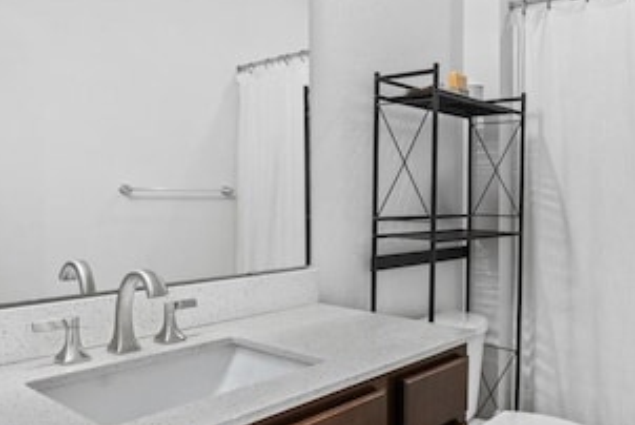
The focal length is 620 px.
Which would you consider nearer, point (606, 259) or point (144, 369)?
point (144, 369)

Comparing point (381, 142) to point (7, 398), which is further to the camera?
point (381, 142)

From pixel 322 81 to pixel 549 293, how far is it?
1251 mm

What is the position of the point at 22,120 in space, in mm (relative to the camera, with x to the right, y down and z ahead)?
(-561, -178, 1257)

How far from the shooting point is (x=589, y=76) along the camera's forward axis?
2.20 meters

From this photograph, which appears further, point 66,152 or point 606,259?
point 606,259

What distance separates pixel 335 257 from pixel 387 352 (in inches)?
24.7

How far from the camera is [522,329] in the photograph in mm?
2415

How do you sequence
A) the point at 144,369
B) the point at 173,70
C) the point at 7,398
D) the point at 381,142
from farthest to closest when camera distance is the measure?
the point at 381,142, the point at 173,70, the point at 144,369, the point at 7,398

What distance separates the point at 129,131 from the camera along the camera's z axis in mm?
1419

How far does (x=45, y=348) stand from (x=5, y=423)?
0.35m

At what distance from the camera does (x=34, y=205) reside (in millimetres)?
1278

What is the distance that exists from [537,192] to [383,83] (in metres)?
0.82

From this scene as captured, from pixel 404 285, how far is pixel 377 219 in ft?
1.04

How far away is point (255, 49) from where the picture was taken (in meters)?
1.64

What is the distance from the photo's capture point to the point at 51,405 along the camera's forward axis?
3.30 ft

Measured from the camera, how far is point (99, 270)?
137 centimetres

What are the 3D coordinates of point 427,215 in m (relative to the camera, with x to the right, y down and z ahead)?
(0.41, 0.01, 2.21)

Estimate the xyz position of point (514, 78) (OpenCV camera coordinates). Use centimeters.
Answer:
(81, -55, 243)

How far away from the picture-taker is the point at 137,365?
4.11 feet

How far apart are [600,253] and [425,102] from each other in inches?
35.1

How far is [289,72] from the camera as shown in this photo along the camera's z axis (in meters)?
1.71

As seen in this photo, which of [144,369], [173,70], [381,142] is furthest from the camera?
[381,142]
